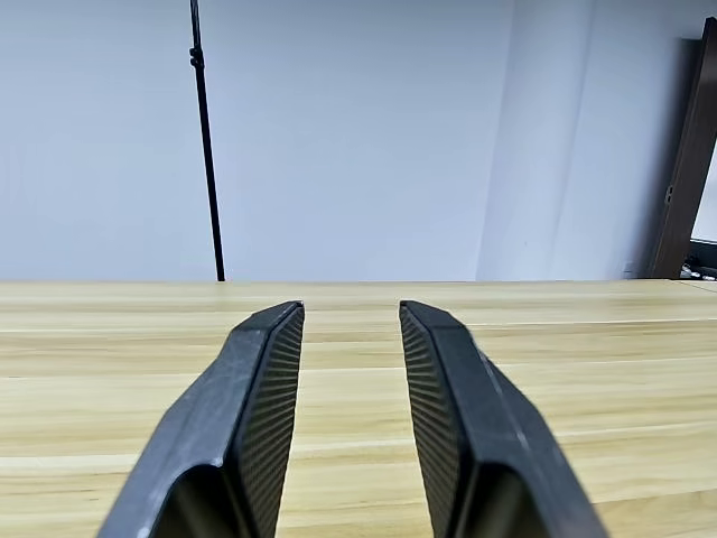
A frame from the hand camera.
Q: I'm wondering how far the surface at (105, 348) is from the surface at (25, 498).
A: The distance separating the surface at (25, 498) and the surface at (105, 348) is roughly 10.1 in.
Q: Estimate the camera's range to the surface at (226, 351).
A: The depth of the surface at (226, 351) is 2.8 in.
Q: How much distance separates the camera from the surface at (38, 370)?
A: The surface at (38, 370) lies at roughly 15.8 in from the camera.
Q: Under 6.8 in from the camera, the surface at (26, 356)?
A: No
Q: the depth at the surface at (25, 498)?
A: The surface at (25, 498) appears at a camera distance of 9.3 in.
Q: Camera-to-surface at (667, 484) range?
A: From where the picture was taken, the surface at (667, 484) is about 10.1 in away.
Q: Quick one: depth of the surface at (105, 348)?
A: The z-distance from the camera to the surface at (105, 348) is 18.1 in.
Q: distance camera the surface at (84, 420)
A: Along the camera's viewing axis, the surface at (84, 420) is 12.6 in out.
